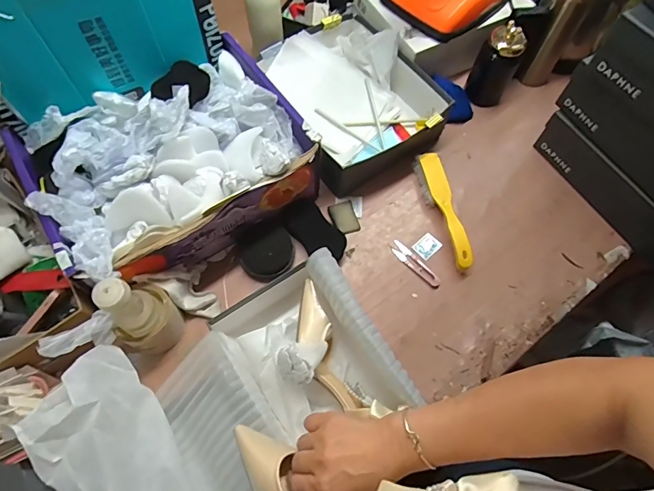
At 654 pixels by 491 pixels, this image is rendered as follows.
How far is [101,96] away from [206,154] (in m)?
0.192

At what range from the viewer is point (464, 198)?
784 mm

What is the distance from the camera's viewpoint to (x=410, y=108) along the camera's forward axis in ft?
2.774

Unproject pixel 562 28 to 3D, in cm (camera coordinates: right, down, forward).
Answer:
(43.6, -40.1, 77.9)

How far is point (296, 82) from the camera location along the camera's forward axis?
80.1 cm

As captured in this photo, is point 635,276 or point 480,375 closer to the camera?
point 480,375

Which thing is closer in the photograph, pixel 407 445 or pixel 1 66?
pixel 407 445

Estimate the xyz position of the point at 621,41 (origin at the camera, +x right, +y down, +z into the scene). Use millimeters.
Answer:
(402, -279, 577)

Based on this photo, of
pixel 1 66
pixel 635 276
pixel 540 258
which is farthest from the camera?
pixel 635 276

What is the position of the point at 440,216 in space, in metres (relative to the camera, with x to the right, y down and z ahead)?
(0.201, -0.052, 0.746)

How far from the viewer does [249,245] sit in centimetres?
70.4

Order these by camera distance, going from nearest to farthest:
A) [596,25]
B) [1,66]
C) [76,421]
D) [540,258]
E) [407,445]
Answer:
[407,445]
[76,421]
[1,66]
[540,258]
[596,25]

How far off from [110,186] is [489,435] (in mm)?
570

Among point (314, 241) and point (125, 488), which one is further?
point (314, 241)

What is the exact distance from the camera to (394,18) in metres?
0.812

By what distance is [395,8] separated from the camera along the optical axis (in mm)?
812

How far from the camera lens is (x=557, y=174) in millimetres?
794

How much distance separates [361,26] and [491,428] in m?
0.753

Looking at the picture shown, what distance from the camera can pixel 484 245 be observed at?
0.735 m

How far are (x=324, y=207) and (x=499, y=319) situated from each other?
35.1 centimetres

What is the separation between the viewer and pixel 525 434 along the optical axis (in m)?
0.367

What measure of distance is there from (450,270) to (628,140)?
33.0 centimetres

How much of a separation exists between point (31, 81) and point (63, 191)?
17.4cm
